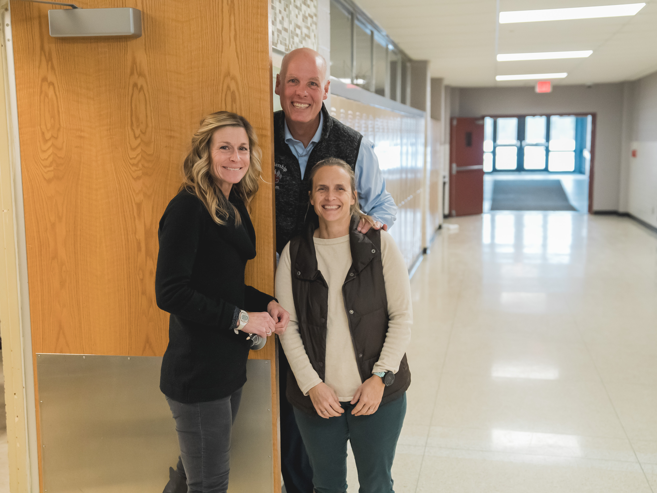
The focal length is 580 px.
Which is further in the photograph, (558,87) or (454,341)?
(558,87)

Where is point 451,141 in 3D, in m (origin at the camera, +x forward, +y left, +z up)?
(13.62, -2.89, 2.46)

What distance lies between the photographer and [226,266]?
69.4 inches

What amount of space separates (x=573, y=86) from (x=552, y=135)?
15105mm

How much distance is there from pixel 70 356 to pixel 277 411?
771mm

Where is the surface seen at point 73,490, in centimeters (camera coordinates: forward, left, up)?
(212, 95, -90)

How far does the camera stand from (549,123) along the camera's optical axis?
27.7 meters

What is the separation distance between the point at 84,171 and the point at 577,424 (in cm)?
301

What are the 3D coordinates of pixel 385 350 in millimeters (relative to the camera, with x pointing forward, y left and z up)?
(1870, -182, -334)

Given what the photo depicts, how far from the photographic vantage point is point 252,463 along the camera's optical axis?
6.82 feet

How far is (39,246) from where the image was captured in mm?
2003

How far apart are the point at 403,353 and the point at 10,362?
1.41 metres

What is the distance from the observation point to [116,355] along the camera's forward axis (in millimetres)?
2051

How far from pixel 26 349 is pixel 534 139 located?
93.7 feet

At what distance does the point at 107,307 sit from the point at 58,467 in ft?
2.12

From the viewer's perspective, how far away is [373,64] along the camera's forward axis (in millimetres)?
6089

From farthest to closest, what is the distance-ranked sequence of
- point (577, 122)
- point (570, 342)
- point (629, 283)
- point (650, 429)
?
point (577, 122) > point (629, 283) > point (570, 342) > point (650, 429)

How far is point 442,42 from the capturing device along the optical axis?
7.39 meters

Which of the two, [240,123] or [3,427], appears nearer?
[240,123]

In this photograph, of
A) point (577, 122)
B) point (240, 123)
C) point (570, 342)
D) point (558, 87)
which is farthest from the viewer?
point (577, 122)

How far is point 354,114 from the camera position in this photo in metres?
4.36

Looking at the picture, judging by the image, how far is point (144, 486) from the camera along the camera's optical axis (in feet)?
6.98
